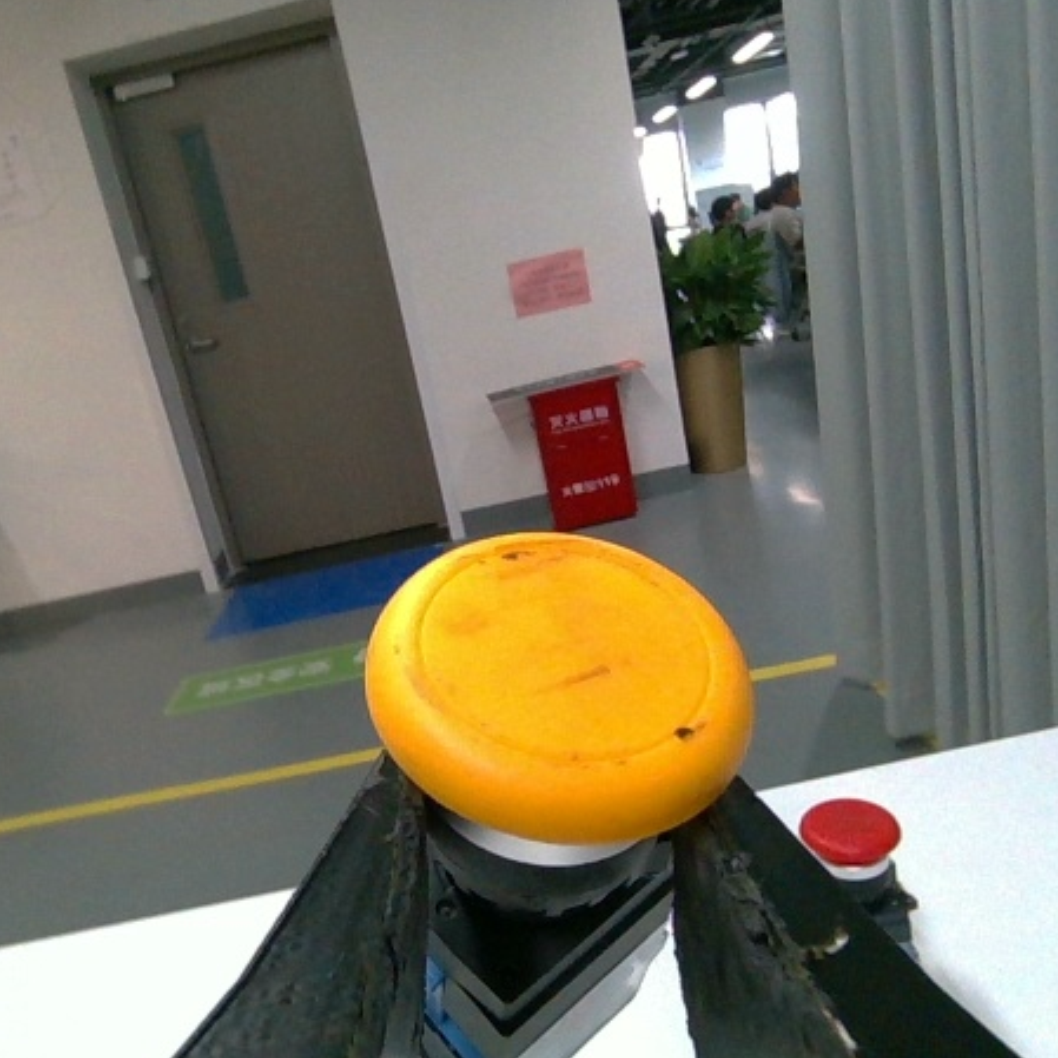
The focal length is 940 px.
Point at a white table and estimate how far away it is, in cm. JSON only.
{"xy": [1007, 858], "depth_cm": 45.2}
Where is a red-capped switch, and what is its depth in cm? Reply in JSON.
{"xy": [854, 844], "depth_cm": 37.0}
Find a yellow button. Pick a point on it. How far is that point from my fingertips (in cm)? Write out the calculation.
Where the fingertips would meet: at (517, 769), depth: about 10.0 cm
Yellow button: at (557, 682), depth: about 8.4 cm
Forward = object depth - fingertip depth = 8.4 - 10.0 = -1.6 cm
Right of the fingertips: about 0.2 cm
Down from the fingertips: about -1.1 cm
Total distance = sqrt(forward^2 + right^2 + down^2) = sqrt((-1.6)^2 + 0.2^2 + (-1.1)^2) = 2.0 cm
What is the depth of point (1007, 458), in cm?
122.9
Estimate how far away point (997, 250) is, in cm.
117.4
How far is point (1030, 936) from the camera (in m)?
0.404
